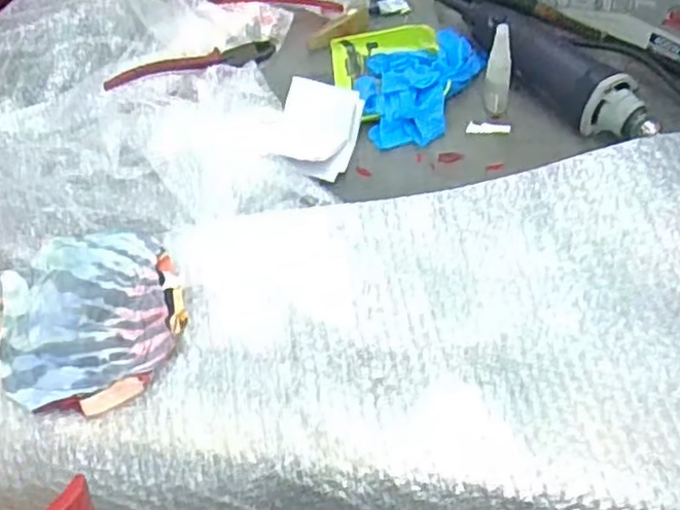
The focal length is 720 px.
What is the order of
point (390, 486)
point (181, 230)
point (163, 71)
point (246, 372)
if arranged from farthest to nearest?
point (163, 71) > point (181, 230) > point (246, 372) > point (390, 486)

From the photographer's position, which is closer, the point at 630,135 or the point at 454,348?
the point at 454,348

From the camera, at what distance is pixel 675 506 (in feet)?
1.562

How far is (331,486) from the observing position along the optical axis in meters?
0.503

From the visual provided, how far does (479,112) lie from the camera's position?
2.400 ft

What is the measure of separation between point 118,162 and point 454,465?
0.405m

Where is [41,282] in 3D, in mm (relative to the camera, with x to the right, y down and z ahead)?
(-252, 23, 603)

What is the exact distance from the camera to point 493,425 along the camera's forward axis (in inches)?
20.49

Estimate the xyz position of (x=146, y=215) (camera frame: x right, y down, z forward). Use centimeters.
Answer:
(-17.8, -3.6, 65.6)

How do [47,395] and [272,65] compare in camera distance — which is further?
[272,65]

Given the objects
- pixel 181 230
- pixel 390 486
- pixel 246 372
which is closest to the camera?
pixel 390 486

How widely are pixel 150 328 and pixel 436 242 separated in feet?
0.816

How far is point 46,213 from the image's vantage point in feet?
2.150

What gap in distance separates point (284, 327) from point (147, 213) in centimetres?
18.5

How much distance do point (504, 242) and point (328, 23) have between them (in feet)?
1.152

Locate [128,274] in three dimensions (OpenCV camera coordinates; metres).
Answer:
(-0.178, 0.016, 0.599)

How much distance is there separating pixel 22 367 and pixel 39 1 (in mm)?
474

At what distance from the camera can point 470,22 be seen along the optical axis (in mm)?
763

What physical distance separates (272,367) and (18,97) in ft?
1.440

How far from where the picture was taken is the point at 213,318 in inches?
22.70

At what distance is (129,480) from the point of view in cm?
52.5

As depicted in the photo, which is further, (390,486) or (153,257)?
(153,257)

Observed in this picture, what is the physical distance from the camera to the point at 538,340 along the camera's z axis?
55.8 centimetres
